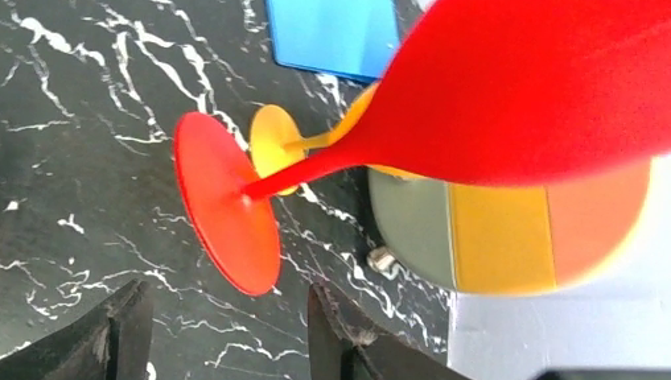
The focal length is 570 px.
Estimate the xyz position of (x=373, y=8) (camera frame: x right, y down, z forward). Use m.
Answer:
(0.038, -0.196, 0.642)

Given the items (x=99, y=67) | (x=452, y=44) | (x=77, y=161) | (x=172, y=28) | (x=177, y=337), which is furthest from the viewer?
(x=172, y=28)

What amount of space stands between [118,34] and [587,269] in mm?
388

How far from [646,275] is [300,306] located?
455 mm

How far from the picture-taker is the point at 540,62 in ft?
0.533

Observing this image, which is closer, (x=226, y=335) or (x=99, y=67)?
(x=99, y=67)

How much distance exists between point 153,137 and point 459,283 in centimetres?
29.8

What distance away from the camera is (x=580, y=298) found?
730 mm

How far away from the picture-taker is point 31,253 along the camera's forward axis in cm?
26.8

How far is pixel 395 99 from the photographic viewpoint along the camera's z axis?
0.637 ft

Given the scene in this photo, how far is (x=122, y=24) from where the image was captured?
0.346 metres

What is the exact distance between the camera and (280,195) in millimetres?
470

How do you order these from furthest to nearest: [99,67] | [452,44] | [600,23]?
[99,67], [452,44], [600,23]

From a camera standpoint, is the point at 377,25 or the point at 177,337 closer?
the point at 177,337

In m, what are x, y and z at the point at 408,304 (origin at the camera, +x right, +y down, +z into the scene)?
(0.081, 0.130, 0.660)

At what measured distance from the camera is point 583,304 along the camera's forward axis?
2.378 ft

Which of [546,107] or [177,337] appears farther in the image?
[177,337]

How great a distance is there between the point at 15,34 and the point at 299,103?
0.269 metres

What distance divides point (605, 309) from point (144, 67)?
23.79 inches

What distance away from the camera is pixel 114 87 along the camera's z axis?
13.12 inches

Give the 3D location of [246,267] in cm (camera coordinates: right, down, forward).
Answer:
(-3.3, 2.8, 20.5)

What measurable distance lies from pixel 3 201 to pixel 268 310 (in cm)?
22.3

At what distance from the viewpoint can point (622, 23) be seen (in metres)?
0.154
